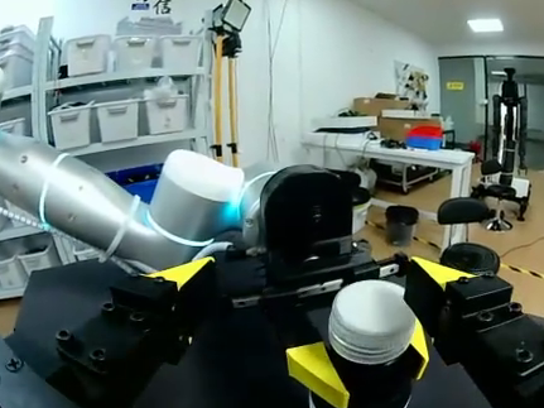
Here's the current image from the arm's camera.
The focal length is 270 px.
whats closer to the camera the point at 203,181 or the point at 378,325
The point at 378,325

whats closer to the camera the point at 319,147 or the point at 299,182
The point at 299,182

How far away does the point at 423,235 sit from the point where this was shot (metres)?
1.93m

